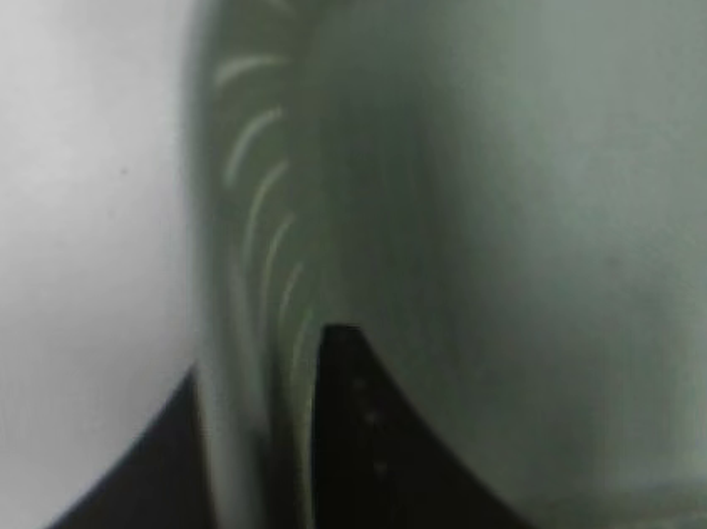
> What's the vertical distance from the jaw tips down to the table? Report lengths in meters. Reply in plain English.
The drop is 0.047 m.
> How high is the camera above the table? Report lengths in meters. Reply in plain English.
It's 0.159 m up.
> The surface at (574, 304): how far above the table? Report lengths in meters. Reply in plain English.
Its height is 0.000 m.
